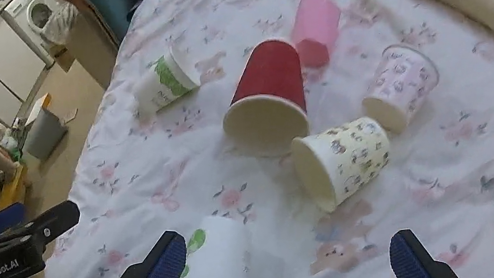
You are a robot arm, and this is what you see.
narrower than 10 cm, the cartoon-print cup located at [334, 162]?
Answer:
Yes.
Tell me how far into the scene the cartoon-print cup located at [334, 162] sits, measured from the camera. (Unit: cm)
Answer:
Approximately 22.4 cm.
